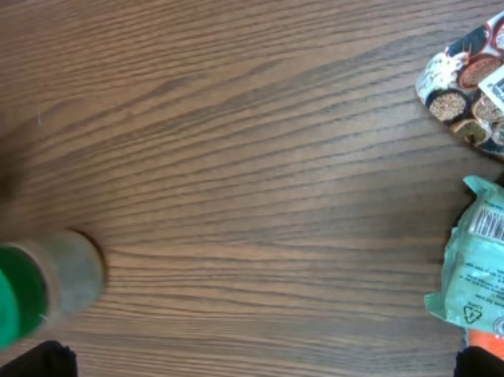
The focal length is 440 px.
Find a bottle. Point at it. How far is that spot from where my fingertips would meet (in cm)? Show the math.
Where the fingertips would meet: pixel (272, 367), depth ≈ 9.5 cm
Bottle: pixel (19, 285), depth ≈ 26.2 cm
Ahead = object depth - fingertip depth = 26.2 - 9.5 = 16.7 cm
Right of the fingertips ≈ -15.4 cm
Down from the fingertips ≈ 1.2 cm
Straight-line distance = sqrt(ahead^2 + right^2 + down^2) = sqrt(16.7^2 + (-15.4)^2 + 1.2^2) = 22.7 cm
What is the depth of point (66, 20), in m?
0.329
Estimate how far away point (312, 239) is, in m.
0.288
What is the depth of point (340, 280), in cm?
28.6
